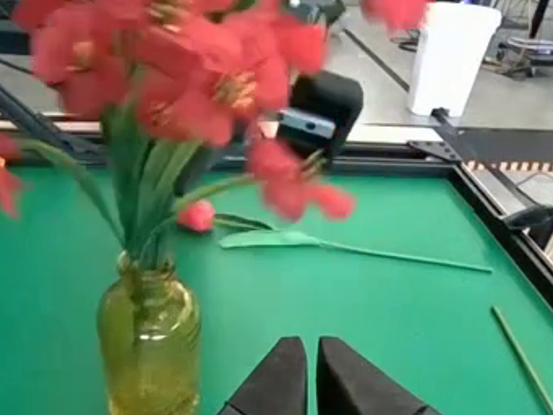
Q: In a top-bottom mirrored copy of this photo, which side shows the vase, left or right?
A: left
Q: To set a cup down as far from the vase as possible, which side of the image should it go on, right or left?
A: right
